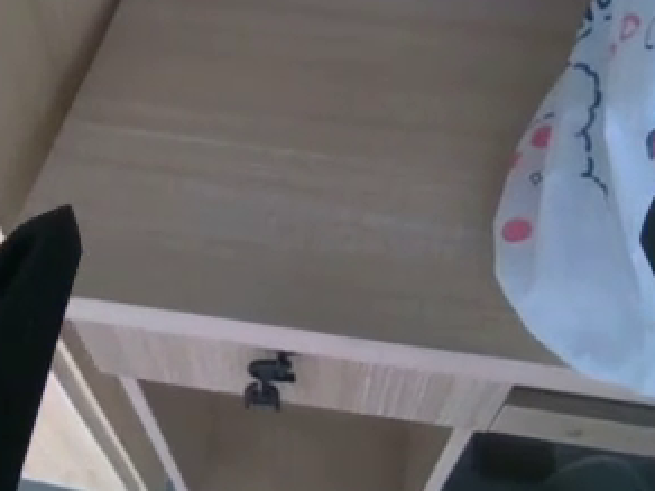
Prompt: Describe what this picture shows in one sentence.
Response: A gripper is held above a light wood-grain surface, with white patterned material on the right and a small black fitting on the front edge of the furniture.

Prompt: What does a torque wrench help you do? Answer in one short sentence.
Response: It helps you tighten a bolt or nut to a set torque.

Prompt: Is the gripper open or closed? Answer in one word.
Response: Open

Prompt: How far from the camera would you say the point seen at (604, 223) is? Answer in a sentence.
Response: From the lens, the point seen at (604, 223) is about 399 mm away.

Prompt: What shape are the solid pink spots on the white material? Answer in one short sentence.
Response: The pink spots are round.

